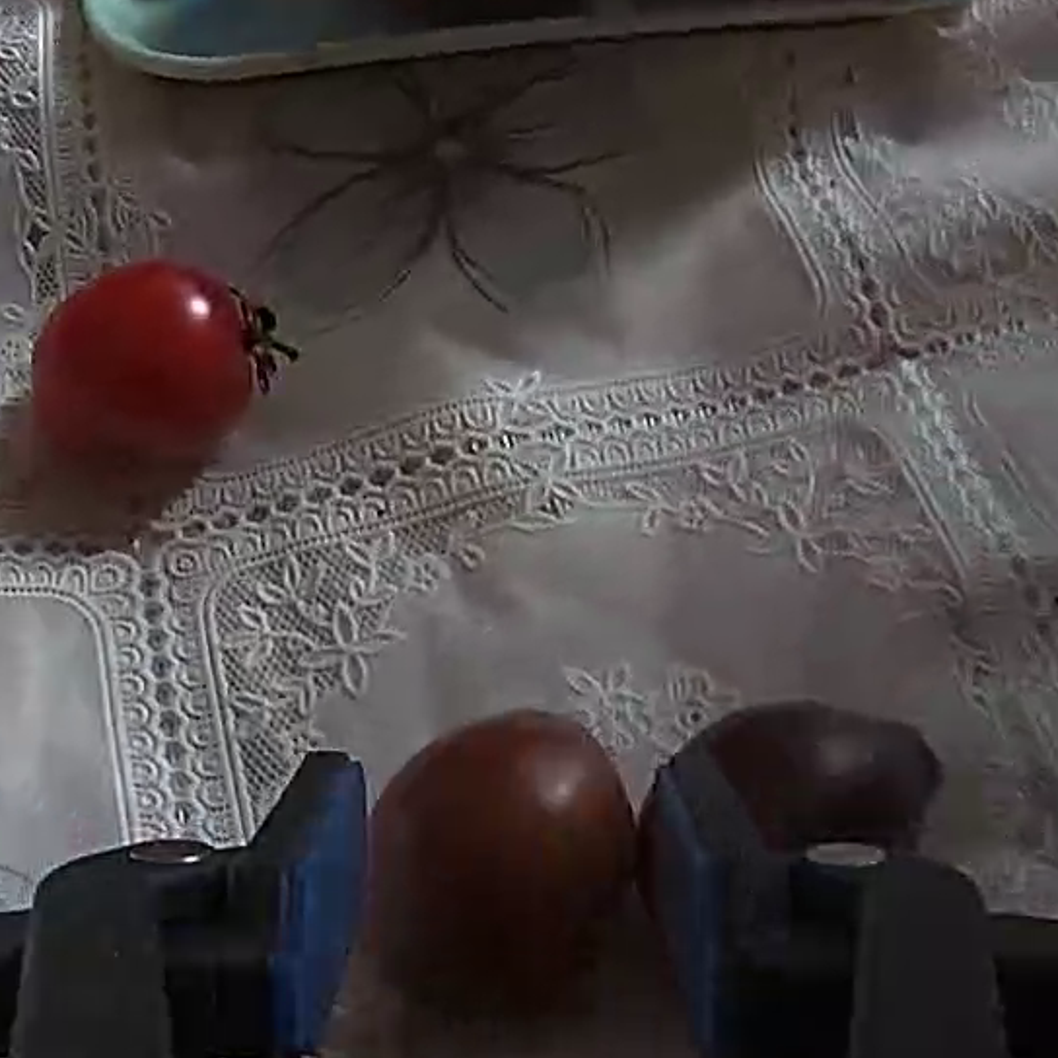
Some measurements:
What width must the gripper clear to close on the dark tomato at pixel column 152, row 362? 1.3 inches, roughly.
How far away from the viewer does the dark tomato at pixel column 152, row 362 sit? That's 8.7 inches.
